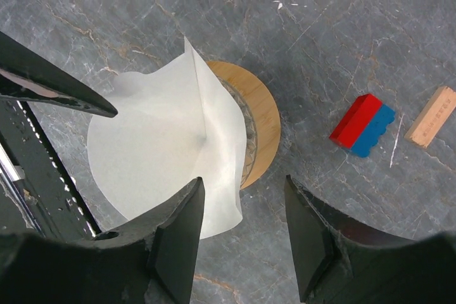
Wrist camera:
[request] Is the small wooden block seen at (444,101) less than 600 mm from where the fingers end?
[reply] yes
